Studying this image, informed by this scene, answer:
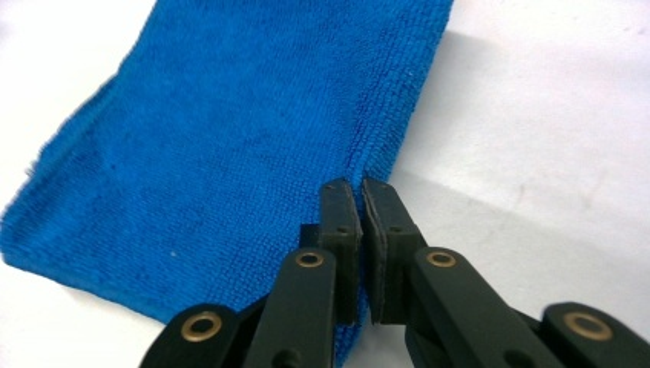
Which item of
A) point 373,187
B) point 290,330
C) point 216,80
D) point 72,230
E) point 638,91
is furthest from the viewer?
point 216,80

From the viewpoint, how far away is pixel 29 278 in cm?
14.3

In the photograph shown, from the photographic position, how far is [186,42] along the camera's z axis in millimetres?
171

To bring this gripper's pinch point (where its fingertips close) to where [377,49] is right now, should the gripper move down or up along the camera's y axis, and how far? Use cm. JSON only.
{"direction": "up", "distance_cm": 5.6}

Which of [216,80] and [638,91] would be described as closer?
[638,91]

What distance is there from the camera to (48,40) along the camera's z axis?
227 mm

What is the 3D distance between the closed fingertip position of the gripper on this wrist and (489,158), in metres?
0.054

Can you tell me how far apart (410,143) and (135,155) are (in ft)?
0.409

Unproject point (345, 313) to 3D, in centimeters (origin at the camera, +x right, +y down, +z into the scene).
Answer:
(0.5, 2.8, 7.3)

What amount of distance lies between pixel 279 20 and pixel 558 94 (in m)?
0.126

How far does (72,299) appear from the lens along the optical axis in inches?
5.26

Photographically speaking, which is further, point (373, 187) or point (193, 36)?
point (193, 36)

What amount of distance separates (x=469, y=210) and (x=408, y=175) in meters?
0.025

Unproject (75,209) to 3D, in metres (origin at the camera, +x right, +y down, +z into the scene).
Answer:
(-0.109, 0.011, 0.145)

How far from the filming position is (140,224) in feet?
0.436

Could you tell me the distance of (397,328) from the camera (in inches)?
4.00

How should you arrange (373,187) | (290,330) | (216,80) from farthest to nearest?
(216,80)
(373,187)
(290,330)

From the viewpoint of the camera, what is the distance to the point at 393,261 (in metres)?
0.071

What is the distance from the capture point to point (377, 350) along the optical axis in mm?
98

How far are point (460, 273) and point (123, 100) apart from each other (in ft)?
0.585

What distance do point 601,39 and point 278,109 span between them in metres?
0.130

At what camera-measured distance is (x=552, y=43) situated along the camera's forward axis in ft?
0.436

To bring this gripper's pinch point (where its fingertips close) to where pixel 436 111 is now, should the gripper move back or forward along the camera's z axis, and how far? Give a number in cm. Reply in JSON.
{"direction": "forward", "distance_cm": 2.1}

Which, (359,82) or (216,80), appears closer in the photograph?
(359,82)

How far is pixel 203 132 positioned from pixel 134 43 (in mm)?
101

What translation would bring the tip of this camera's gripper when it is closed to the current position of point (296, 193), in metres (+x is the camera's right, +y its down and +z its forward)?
(-0.018, -0.003, 0.003)

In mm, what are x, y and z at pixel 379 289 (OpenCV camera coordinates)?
(12, 23, 73)
